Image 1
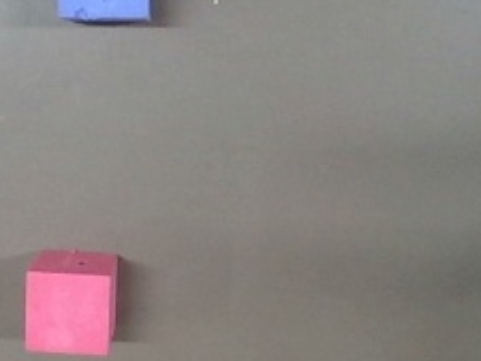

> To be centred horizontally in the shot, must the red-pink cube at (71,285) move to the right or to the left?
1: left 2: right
2
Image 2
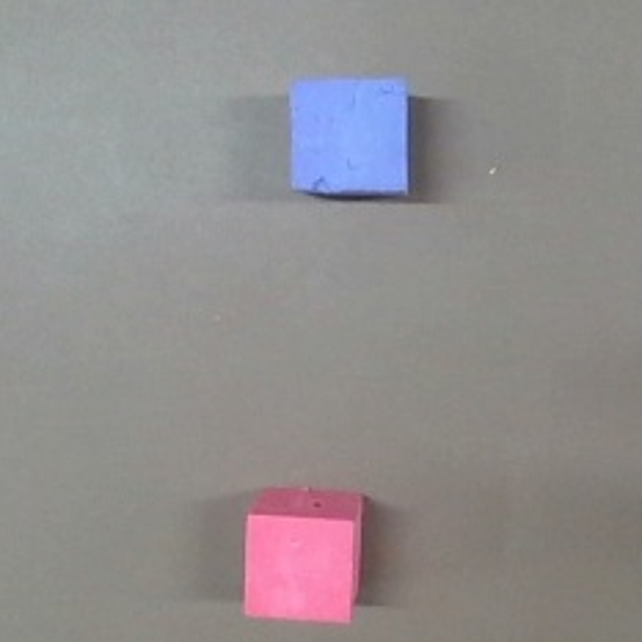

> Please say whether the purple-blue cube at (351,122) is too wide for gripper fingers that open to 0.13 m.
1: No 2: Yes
1
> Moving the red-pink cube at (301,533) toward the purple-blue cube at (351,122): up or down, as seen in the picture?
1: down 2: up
2
